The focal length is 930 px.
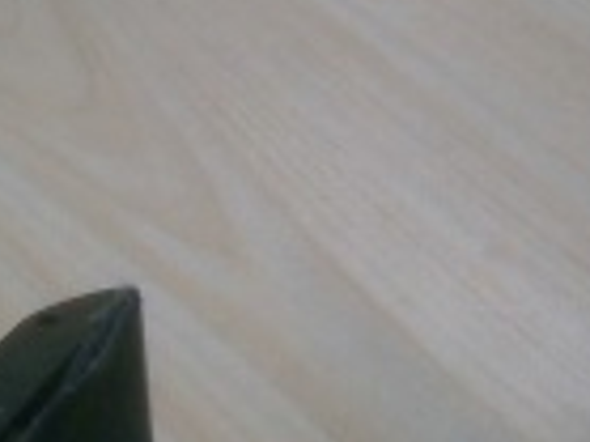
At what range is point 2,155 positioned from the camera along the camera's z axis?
187 millimetres

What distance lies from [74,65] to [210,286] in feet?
0.205

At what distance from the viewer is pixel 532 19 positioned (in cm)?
17.5

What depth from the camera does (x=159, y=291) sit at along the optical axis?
0.163 meters

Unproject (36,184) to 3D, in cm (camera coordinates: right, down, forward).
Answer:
(-4.8, -0.7, 18.2)

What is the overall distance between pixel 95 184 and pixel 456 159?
68 mm

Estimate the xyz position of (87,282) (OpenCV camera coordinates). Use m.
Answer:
(-0.036, 0.011, 0.167)

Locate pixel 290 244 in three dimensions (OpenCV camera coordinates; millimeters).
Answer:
(0, 4, 161)

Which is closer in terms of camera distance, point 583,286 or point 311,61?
point 583,286

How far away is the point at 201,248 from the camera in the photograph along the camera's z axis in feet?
0.542

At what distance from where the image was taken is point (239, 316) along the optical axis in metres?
0.156

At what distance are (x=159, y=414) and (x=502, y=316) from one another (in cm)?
5.8

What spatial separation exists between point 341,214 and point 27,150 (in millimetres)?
66

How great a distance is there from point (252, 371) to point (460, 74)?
0.222 ft

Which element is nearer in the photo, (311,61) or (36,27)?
(311,61)

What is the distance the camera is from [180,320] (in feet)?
0.520

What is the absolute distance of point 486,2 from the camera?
17.9cm

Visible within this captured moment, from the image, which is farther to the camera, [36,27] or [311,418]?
[36,27]

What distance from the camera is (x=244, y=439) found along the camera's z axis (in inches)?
5.71

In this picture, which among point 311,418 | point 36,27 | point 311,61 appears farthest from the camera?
point 36,27

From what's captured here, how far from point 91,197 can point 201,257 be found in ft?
0.089

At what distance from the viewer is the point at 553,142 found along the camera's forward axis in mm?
160

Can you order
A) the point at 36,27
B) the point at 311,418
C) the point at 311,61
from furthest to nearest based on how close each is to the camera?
the point at 36,27, the point at 311,61, the point at 311,418
